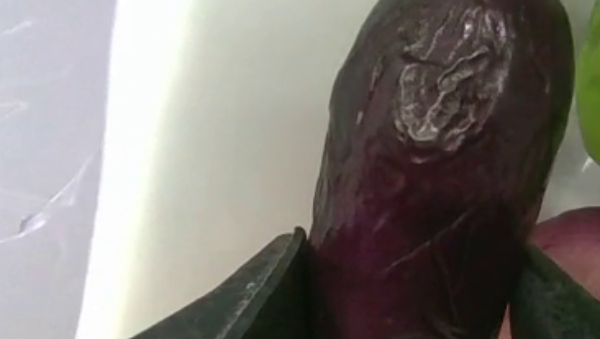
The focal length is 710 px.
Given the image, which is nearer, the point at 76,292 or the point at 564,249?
the point at 564,249

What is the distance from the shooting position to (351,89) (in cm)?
10.7

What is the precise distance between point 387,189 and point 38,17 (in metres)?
0.140

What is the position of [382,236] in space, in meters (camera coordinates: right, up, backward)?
(0.013, -0.010, -0.109)

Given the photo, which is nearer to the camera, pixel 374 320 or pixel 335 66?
pixel 374 320

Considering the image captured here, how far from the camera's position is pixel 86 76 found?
0.224 m

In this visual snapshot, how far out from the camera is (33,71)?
214mm

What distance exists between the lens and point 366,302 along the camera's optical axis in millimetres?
115

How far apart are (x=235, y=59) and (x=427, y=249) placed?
2.19 inches

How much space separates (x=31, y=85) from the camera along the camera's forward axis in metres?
0.215

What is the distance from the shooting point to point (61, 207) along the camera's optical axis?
0.239m

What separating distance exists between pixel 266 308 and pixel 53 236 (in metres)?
0.153

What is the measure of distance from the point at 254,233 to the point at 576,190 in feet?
0.310

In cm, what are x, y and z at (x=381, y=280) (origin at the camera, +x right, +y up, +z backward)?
(1.3, -1.8, -11.3)

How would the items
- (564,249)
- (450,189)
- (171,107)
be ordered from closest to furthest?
(450,189) → (171,107) → (564,249)

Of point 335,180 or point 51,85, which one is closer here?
point 335,180

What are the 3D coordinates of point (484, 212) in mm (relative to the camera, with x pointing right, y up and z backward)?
(28, -7, -105)

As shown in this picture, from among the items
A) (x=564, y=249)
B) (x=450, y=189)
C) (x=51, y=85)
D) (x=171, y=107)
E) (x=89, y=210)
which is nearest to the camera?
(x=450, y=189)

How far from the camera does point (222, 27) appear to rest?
0.440ft

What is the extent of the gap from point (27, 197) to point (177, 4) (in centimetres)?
12.3

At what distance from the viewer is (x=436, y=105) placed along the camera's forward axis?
0.099 metres

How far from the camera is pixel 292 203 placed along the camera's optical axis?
0.168 m
